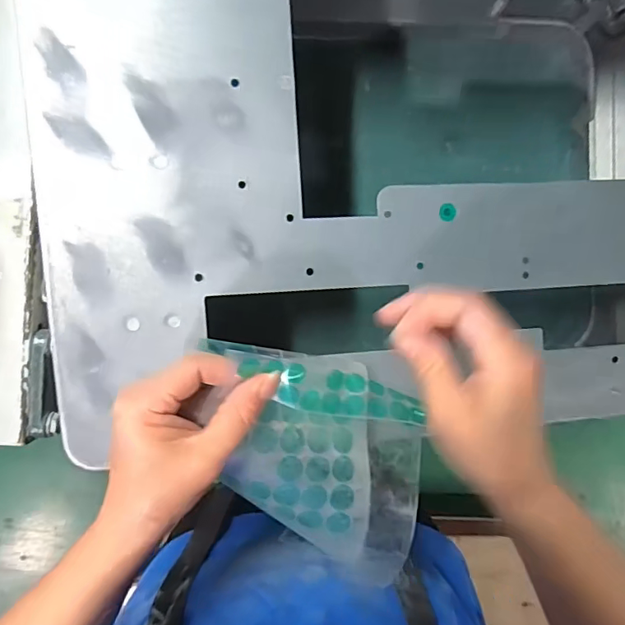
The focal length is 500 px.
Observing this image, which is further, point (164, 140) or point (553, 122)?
point (553, 122)

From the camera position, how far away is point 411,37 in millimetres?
448

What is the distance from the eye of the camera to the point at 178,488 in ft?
0.78

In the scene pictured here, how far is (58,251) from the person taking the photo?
0.29 metres

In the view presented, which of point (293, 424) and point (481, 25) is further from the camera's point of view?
point (481, 25)

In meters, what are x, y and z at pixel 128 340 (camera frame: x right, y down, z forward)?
(-0.110, 0.018, 0.302)

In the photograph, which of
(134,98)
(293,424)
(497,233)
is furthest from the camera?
(497,233)

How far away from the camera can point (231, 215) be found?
0.31 m

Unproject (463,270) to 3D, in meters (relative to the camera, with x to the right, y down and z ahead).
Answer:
(0.101, -0.027, 0.328)

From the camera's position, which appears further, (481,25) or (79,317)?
(481,25)

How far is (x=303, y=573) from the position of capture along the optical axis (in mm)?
373

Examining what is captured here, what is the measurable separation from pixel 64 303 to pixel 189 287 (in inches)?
2.85

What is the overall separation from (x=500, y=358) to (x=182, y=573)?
326mm

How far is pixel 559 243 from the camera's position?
33.6 centimetres

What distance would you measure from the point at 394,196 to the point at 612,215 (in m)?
0.16

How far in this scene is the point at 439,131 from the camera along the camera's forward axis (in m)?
0.47

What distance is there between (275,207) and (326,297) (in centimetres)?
18.2

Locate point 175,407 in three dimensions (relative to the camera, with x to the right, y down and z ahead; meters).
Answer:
(-0.065, 0.046, 0.238)

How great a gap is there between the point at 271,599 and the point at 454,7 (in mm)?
510

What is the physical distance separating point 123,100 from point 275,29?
0.10 meters

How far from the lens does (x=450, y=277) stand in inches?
12.85

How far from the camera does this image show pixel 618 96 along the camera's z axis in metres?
0.45

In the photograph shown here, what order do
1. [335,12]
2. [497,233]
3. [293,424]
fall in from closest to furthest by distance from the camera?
[293,424] < [497,233] < [335,12]
